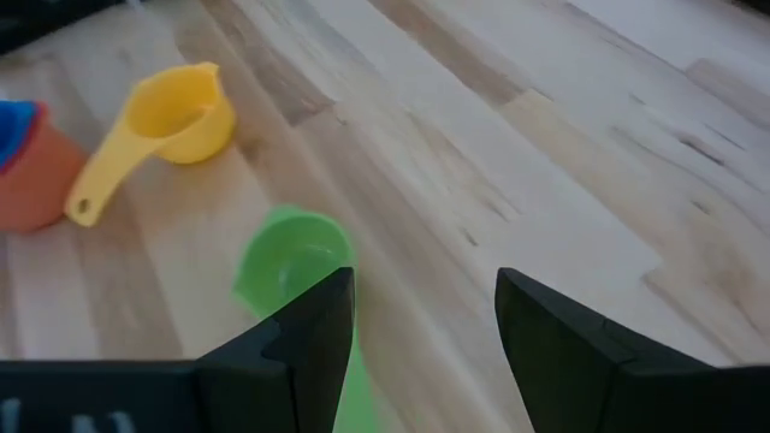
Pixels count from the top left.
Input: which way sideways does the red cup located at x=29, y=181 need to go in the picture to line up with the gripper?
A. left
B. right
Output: B
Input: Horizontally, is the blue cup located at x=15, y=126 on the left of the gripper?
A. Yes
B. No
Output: A
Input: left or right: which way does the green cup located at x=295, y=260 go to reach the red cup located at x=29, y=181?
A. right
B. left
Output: B
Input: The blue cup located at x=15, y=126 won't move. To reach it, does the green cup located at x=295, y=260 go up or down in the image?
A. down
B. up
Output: B
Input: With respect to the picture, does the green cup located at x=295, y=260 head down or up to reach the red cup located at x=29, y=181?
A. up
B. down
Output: A
